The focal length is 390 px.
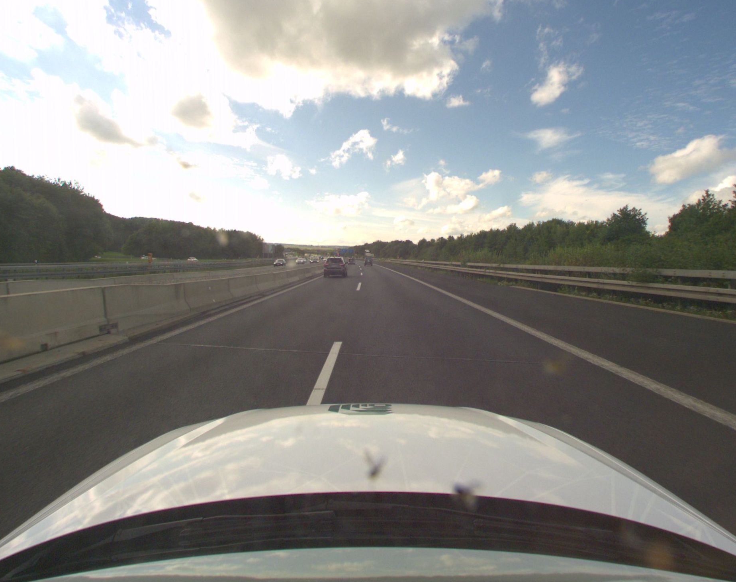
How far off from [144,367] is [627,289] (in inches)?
517

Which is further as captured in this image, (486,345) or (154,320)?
(154,320)

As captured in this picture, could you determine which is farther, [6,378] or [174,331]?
[174,331]

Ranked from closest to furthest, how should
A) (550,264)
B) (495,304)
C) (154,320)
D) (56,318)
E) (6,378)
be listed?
(6,378) → (56,318) → (154,320) → (495,304) → (550,264)

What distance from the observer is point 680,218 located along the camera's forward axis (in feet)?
126

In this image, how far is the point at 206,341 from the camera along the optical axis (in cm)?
732

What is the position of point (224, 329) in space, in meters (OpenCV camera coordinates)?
(-3.23, 0.83, 8.63)

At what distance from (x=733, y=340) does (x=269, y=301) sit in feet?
41.1

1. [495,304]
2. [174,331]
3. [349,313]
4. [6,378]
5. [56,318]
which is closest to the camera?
[6,378]

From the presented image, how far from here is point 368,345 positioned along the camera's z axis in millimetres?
6958

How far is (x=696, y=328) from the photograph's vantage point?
8.21 meters

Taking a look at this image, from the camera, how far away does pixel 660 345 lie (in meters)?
6.77

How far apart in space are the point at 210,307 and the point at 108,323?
16.3ft

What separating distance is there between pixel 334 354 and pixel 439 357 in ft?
5.45

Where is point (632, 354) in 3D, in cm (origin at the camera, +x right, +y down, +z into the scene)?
(396, 93, 607)

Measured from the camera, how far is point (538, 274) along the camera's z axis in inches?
707

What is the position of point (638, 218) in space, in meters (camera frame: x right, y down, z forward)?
(33.25, -8.95, 48.31)

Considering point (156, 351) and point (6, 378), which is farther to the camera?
point (156, 351)

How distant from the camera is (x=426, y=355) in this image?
6.20m

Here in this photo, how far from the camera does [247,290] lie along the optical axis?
53.8 ft

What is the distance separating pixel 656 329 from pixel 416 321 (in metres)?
4.82

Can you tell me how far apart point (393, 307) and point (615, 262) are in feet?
25.8

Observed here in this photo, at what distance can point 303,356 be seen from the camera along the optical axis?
620 centimetres
